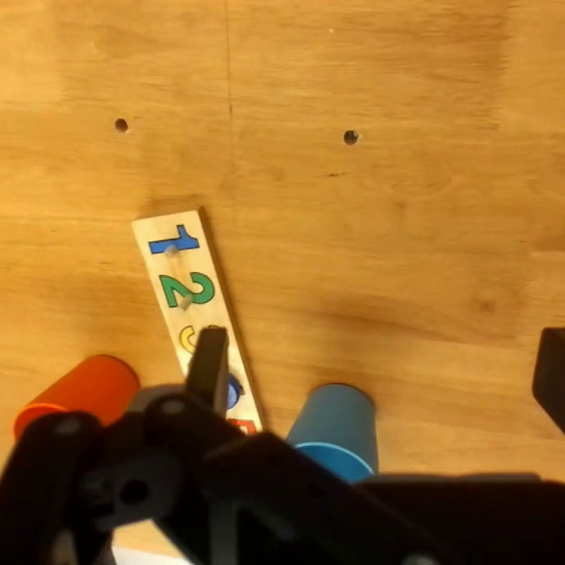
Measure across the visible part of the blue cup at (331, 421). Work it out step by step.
Real size ≈ 6.4 cm
Edge pixels: (305, 404), (377, 451)
Apparent size = √((377 − 305)² + (451 − 404)²) = 86 px
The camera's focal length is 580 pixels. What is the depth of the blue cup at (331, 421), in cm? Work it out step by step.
Distance = focal length × real size / apparent size = 580 × 6.4 / 86 = 43.2 cm
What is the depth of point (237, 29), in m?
0.358
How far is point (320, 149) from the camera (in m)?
0.379
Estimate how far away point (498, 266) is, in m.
0.387
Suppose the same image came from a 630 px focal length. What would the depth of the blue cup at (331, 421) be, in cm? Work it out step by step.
Distance = focal length × real size / apparent size = 630 × 6.4 / 86 = 46.9 cm
